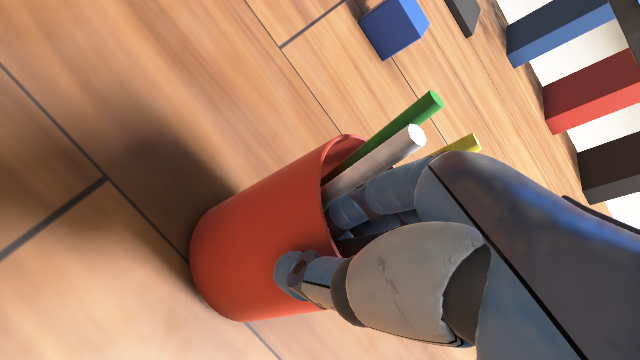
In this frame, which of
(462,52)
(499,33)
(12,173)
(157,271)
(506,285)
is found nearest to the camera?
(506,285)

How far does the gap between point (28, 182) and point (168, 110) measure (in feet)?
0.262

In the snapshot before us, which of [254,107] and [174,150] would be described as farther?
[254,107]

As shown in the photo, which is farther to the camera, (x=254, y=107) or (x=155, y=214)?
(x=254, y=107)

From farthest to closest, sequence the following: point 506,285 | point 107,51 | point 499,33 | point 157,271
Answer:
point 499,33, point 107,51, point 157,271, point 506,285

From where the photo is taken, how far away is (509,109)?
836 mm

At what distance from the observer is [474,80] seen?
71.8 cm

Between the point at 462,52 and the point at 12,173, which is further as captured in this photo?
the point at 462,52

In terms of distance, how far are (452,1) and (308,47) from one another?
1.633ft

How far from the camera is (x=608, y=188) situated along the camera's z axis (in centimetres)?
110.5

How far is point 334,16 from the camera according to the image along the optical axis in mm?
415

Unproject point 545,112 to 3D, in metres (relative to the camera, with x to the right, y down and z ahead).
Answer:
(0.588, -0.176, 1.116)

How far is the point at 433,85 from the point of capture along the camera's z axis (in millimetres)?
557

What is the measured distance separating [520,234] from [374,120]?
334mm

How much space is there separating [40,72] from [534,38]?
1.034m

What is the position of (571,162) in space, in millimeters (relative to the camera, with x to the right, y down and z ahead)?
(689, -48, 1173)

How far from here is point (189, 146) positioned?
0.760 ft

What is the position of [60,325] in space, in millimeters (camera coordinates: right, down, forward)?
(-96, 54, 159)

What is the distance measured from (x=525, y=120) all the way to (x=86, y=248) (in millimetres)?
924

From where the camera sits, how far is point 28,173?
169 mm

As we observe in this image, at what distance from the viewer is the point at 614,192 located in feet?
3.623

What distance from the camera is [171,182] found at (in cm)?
21.5

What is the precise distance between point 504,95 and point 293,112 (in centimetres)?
66.9
